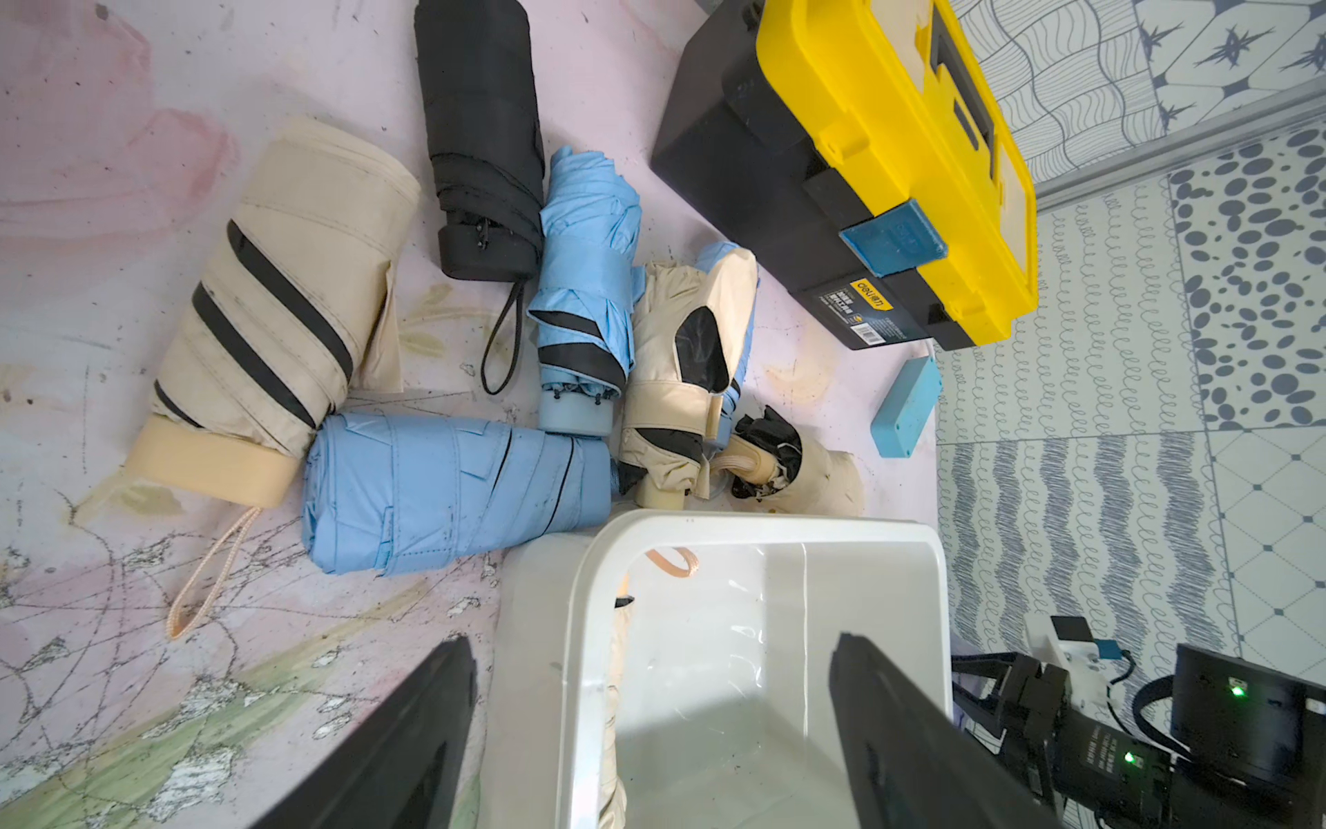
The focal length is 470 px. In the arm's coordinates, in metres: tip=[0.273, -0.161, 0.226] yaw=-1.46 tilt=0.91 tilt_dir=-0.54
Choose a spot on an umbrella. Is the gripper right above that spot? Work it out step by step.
Umbrella: pixel (587, 295)
Spot straight below the gripper: (434, 573)
Offset right in the picture ≈ 0.067 m
Offset up in the picture ≈ 0.149 m
Picture right, in the arm's axes = (cos(yaw), sin(yaw)) = (cos(-1.46), sin(-1.46)) = (0.111, -0.994)
Picture up, in the arm's axes = (-sin(yaw), cos(yaw)) = (0.994, 0.111)
Move = offset right · picture right + offset up · picture up = 0.067 · (0.111, -0.994) + 0.149 · (0.994, 0.111) = (0.156, -0.050) m
New position = tip + move = (0.273, -0.161) + (0.156, -0.050) = (0.429, -0.211) m
Distance to move = √(0.156² + (-0.050)²) = 0.164 m
Lined up (within 0.02 m)? 0.164 ≥ 0.02, so no
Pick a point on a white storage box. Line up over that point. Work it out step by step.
White storage box: pixel (729, 755)
Spot straight below the gripper: (434, 573)
Offset right in the picture ≈ 0.243 m
Offset up in the picture ≈ -0.153 m
Picture right, in the arm's axes = (cos(yaw), sin(yaw)) = (cos(-1.46), sin(-1.46)) = (0.111, -0.994)
Picture up, in the arm's axes = (-sin(yaw), cos(yaw)) = (0.994, 0.111)
Move = offset right · picture right + offset up · picture up = 0.243 · (0.111, -0.994) + (-0.153) · (0.994, 0.111) = (-0.125, -0.259) m
New position = tip + move = (0.273, -0.161) + (-0.125, -0.259) = (0.148, -0.420) m
Distance to move = √((-0.125)² + (-0.259)²) = 0.288 m
Already lined up (within 0.02 m)? 0.288 ≥ 0.02, so no
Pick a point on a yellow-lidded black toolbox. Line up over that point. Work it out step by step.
Yellow-lidded black toolbox: pixel (836, 142)
Spot straight below the gripper: (434, 573)
Offset right in the picture ≈ 0.196 m
Offset up in the picture ≈ 0.251 m
Picture right, in the arm's axes = (cos(yaw), sin(yaw)) = (cos(-1.46), sin(-1.46)) = (0.111, -0.994)
Picture up, in the arm's axes = (-sin(yaw), cos(yaw)) = (0.994, 0.111)
Move = offset right · picture right + offset up · picture up = 0.196 · (0.111, -0.994) + 0.251 · (0.994, 0.111) = (0.271, -0.167) m
New position = tip + move = (0.273, -0.161) + (0.271, -0.167) = (0.544, -0.328) m
Distance to move = √(0.271² + (-0.167)²) = 0.318 m
Already lined up (within 0.02 m)? 0.318 ≥ 0.02, so no
